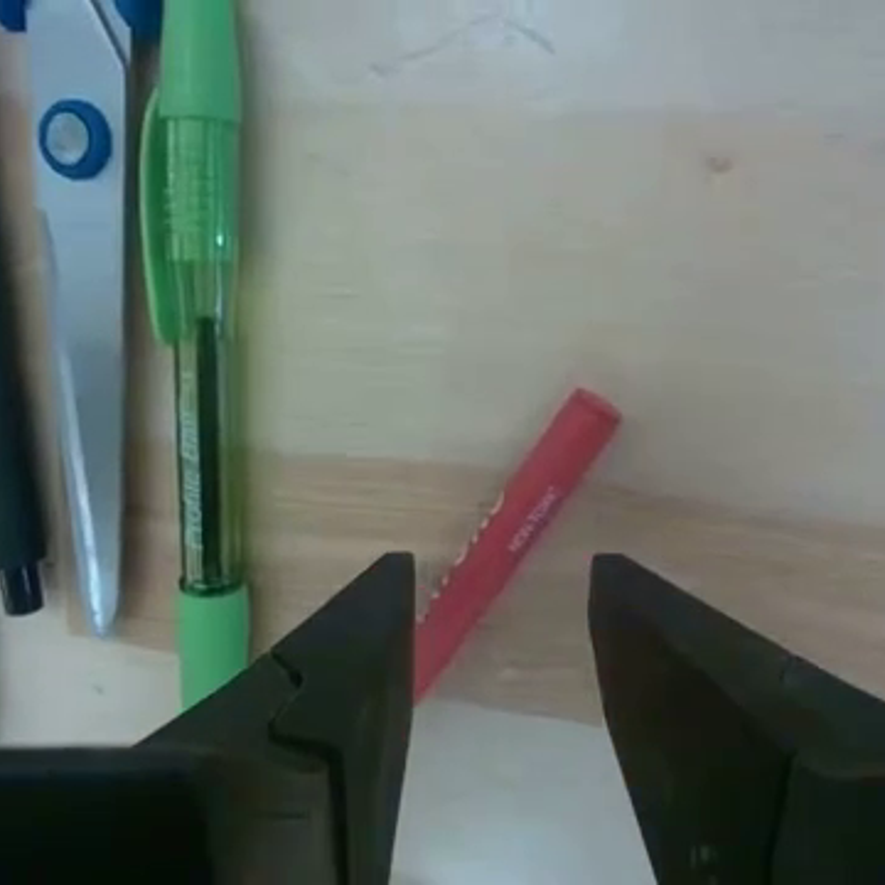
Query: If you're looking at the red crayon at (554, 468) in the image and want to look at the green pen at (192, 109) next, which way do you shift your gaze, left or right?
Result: left
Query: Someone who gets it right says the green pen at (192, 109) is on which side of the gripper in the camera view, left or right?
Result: left
